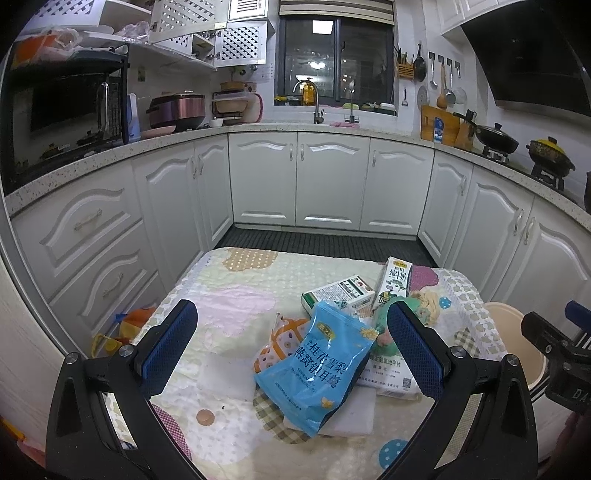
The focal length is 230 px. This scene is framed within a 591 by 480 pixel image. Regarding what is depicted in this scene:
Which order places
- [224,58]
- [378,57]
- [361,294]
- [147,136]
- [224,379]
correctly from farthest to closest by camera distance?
[378,57] > [224,58] > [147,136] > [361,294] > [224,379]

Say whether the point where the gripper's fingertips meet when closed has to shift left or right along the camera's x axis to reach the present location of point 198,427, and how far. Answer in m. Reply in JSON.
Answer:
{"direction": "left", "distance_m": 0.102}

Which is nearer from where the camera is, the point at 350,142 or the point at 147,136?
the point at 147,136

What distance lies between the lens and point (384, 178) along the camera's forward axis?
4.501ft

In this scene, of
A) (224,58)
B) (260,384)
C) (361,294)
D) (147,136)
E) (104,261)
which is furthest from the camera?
(224,58)

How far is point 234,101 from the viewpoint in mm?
1503

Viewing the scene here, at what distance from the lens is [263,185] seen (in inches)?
58.76

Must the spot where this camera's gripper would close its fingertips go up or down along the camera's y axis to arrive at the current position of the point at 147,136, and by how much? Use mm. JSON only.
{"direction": "up", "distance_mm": 486}

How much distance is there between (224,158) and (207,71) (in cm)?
76.2

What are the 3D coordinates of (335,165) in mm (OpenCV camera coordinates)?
(274, -480, 1372)

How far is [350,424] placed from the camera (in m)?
0.16

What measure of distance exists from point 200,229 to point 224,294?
86.6 cm

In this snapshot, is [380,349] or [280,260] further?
[280,260]

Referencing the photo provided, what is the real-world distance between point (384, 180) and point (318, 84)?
3.634ft

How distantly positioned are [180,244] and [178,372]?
2.698 ft

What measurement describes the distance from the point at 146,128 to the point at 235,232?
96.0 cm

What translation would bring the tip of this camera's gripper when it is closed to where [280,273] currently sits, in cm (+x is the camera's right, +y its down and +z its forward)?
(-2.1, 2.2, 28.3)

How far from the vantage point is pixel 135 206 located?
62.0 centimetres

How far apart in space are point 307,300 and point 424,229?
56.76 inches

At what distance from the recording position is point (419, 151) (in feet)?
4.07

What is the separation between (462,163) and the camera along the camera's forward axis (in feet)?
3.02

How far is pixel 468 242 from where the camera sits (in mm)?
893

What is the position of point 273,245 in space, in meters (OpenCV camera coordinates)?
(-0.122, 0.023, 1.482)

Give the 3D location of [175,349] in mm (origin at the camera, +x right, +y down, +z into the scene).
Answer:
(-50, 46, 80)

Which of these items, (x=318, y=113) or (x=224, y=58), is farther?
(x=318, y=113)

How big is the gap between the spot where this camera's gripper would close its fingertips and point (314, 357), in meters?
0.10

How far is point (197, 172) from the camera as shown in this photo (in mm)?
1027
